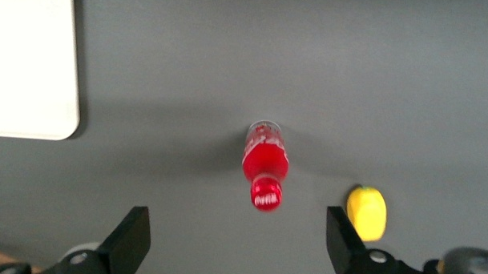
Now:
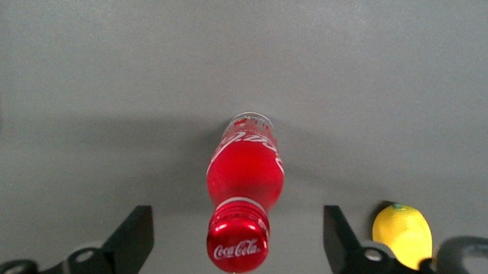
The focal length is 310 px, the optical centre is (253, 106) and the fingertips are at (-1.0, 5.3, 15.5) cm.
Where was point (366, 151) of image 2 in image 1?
[344, 149]
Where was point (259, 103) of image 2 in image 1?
[271, 114]
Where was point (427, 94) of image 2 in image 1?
[388, 111]
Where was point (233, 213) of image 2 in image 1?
[263, 182]
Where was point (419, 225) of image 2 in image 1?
[378, 200]
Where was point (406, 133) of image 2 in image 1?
[372, 137]
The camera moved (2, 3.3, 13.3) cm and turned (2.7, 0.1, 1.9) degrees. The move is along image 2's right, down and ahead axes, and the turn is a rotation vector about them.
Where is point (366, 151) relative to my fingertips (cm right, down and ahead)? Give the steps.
In image 1: (344, 149)
Lens distortion: small
Without the rotation = (344, 149) rotated by (-2.7, -0.1, -1.9) degrees = (346, 161)
Parallax in x = 346 - 366 = -20 px
Pixels from centre = 346 - 253 = 93 px
Depth = (focal length * move right - pixels from centre * move ahead) / parallax = (310 * 2 - 93 * 13.3) / (-20) = (620 - 1236.9) / (-20) = -616.9 / (-20) = 30.8 cm
Right of the camera = (x - centre x) * depth / focal length = (366 - 253) * 30.8 / 310 = 11.2 cm
Down from the camera = (y - centre y) * depth / focal length = (151 - 106) * 30.8 / 310 = 4.5 cm
Offset = (right, down, depth) - fingertips = (11.2, 4.5, 30.8) - (-1.0, 5.3, 15.5) = (12.2, -0.8, 15.3) cm
Would closing now pinch that exact spot? no
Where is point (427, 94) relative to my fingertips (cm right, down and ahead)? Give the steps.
In image 1: (388, 111)
Lens distortion: small
Without the rotation = (388, 111) rotated by (-2.7, -0.1, -1.9) degrees = (388, 121)
Parallax in x = 388 - 427 = -39 px
Pixels from centre = 388 - 253 = 135 px
Depth = (focal length * move right - pixels from centre * move ahead) / parallax = (310 * 2 - 135 * 13.3) / (-39) = (620 - 1795.5) / (-39) = -1175.5 / (-39) = 30.1 cm
Right of the camera ≈ 17.1 cm
Down from the camera ≈ -1.2 cm
Offset = (right, down, depth) - fingertips = (17.1, -1.2, 30.1) - (-1.0, 5.3, 15.5) = (18.1, -6.5, 14.6) cm
Would closing now pinch that exact spot? no
